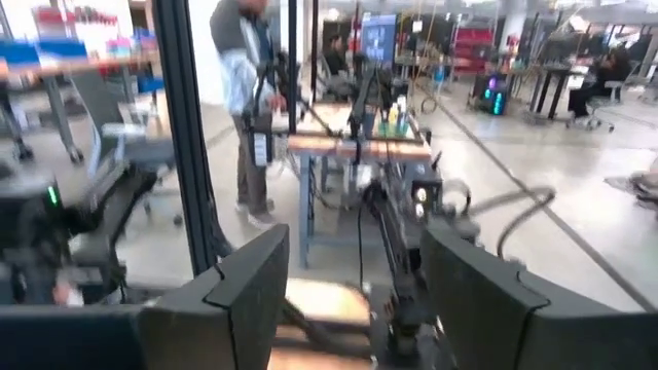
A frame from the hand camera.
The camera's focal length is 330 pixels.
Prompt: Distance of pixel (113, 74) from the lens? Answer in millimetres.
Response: approximately 3841 mm

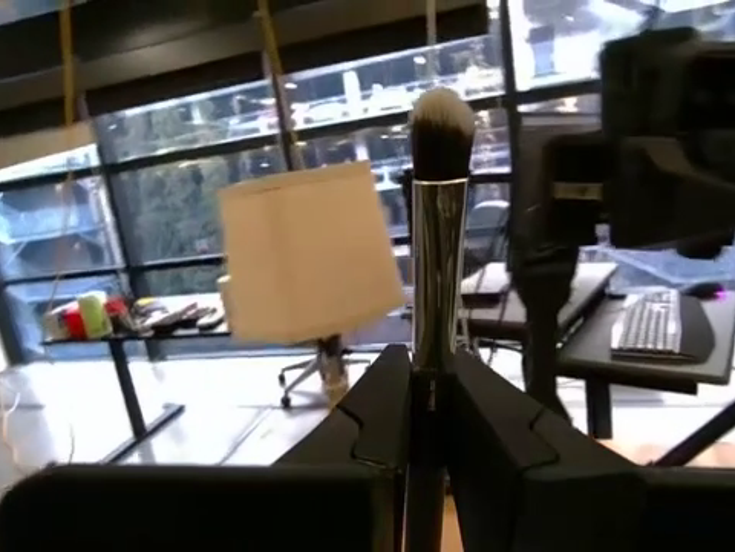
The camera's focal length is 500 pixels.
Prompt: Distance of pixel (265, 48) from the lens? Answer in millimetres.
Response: approximately 3103 mm

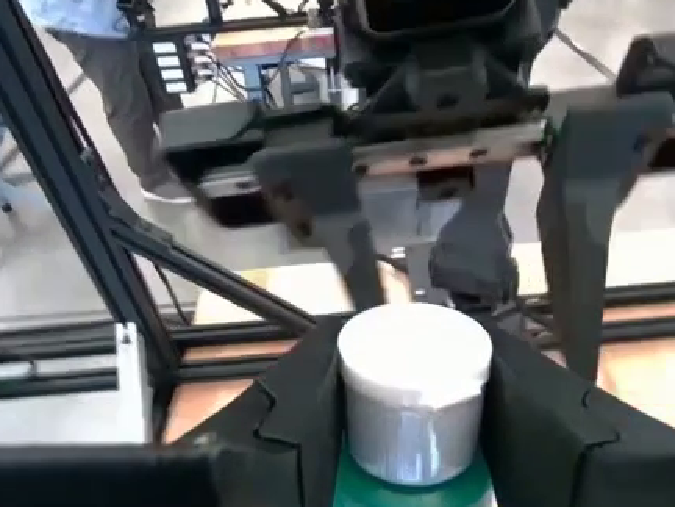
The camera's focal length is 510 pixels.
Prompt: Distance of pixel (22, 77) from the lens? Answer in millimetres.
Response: approximately 380 mm

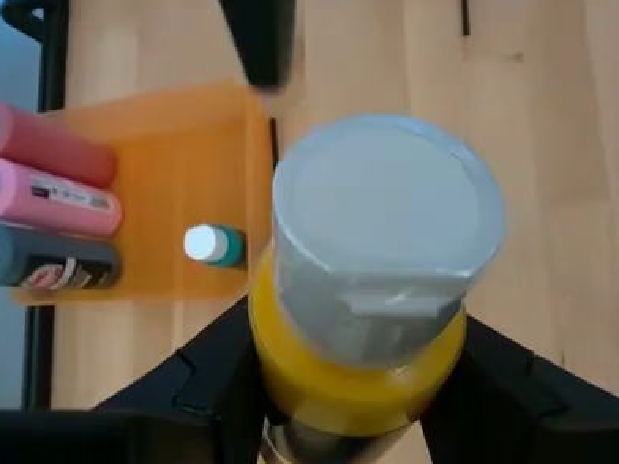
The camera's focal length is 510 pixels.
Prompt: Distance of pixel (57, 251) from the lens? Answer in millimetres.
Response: approximately 429 mm

